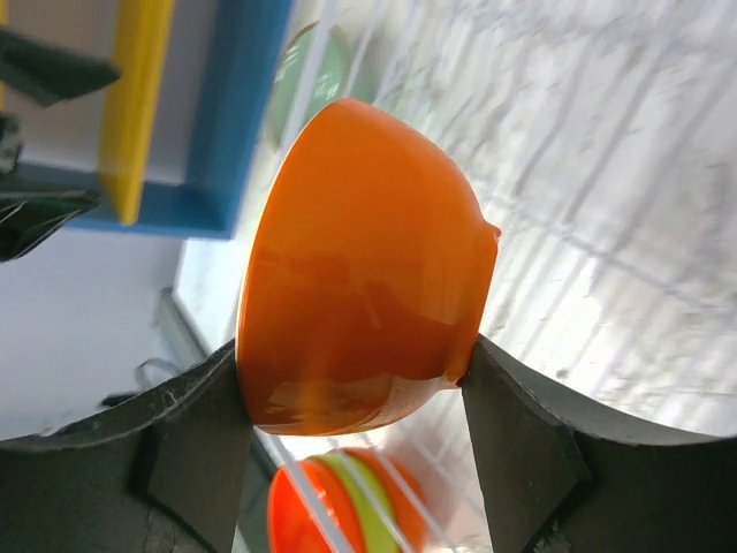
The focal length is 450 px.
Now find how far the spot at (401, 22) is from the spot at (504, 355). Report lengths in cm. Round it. 37
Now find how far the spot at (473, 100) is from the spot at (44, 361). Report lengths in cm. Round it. 86
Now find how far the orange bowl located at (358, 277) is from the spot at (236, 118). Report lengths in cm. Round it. 58
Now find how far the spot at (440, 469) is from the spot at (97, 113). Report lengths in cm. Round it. 66
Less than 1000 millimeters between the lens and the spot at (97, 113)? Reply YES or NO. YES
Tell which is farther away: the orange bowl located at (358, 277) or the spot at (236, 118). spot at (236, 118)
